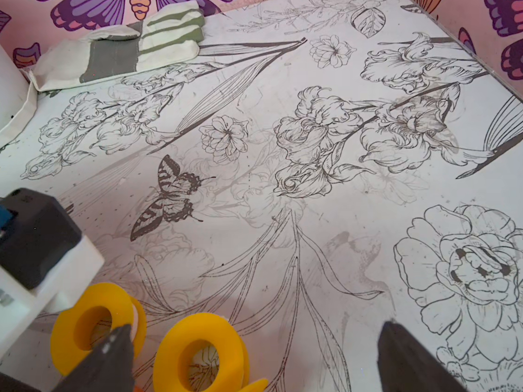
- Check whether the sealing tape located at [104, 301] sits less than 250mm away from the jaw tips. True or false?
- True
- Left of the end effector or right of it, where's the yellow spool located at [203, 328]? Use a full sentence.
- The lateral correction needed for the yellow spool located at [203, 328] is to the left.
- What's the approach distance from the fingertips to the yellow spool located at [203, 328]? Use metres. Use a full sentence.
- The axial distance from the jaws to the yellow spool located at [203, 328] is 0.08m.
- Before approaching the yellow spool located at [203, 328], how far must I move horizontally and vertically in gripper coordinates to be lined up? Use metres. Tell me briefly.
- It's 0.04m left and 0.10m down in the gripper's frame.
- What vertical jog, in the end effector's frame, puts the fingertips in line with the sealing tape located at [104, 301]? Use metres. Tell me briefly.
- It's 0.10m down in the gripper's frame.
